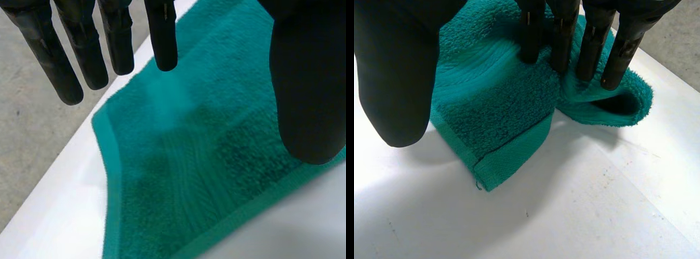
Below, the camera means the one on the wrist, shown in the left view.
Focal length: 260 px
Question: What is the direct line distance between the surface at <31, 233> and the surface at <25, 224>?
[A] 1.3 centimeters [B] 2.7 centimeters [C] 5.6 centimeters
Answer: C

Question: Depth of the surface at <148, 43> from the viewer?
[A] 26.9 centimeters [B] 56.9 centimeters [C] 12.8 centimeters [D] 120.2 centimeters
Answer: B

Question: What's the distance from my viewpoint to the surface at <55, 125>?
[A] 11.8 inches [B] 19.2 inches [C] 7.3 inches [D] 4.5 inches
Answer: B

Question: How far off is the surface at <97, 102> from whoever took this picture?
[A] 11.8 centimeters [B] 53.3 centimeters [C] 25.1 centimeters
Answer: B

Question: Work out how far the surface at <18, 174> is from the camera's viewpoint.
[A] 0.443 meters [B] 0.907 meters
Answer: A

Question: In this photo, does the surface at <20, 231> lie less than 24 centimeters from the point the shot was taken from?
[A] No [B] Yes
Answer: A

